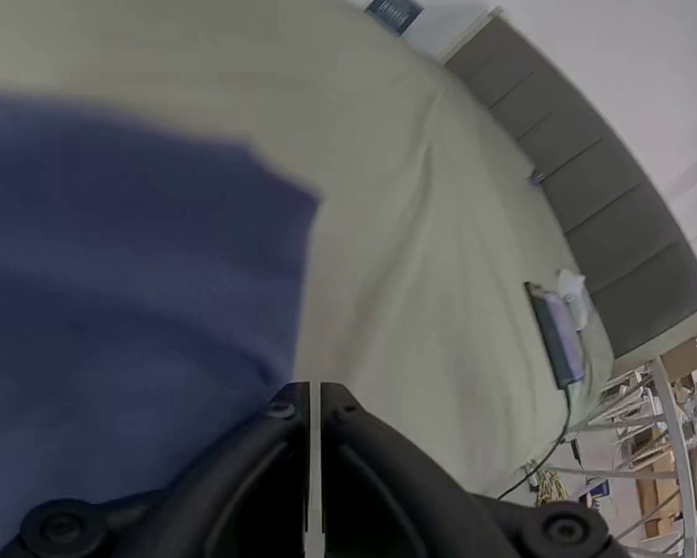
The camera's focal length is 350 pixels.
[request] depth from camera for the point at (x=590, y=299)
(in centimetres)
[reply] 70.1 cm.
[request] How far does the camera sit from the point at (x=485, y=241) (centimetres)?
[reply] 43.4 cm.
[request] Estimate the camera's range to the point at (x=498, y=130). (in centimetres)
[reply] 85.0 cm.
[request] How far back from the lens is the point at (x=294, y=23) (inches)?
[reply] 14.7 in.
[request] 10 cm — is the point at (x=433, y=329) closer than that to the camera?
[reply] No.
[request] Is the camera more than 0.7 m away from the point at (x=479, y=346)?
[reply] No.
